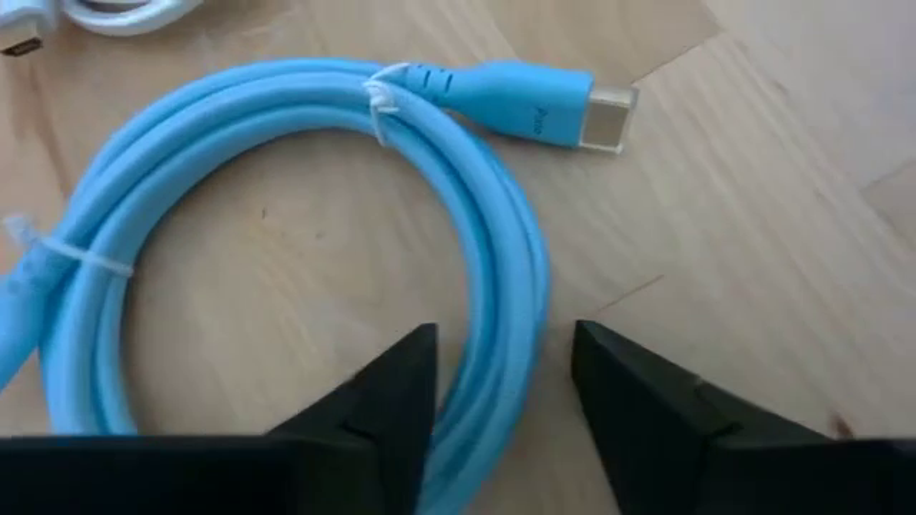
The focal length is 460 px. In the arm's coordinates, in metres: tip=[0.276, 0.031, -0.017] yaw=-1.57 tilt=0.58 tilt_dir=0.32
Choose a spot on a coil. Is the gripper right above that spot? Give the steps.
Coil: at (500, 356)
Spot straight below the gripper: (505, 339)
Offset right in the picture ≈ 0.001 m
Offset up in the picture ≈ -0.004 m
Picture right, in the arm's axes = (cos(yaw), sin(yaw)) = (cos(-1.57), sin(-1.57)) = (0.001, -1.000)
Picture up, in the arm's axes = (-sin(yaw), cos(yaw)) = (1.000, 0.001)
Move = offset right × picture right + offset up × picture up = 0.001 × (0.001, -1.000) + (-0.004) × (1.000, 0.001) = (-0.004, -0.001) m
New position = tip + move = (0.276, 0.031) + (-0.004, -0.001) = (0.272, 0.030) m
Length of the move = √((-0.004)² + (-0.001)²) = 0.004 m
Lined up (within 0.02 m)? 0.004 < 0.02, so yes
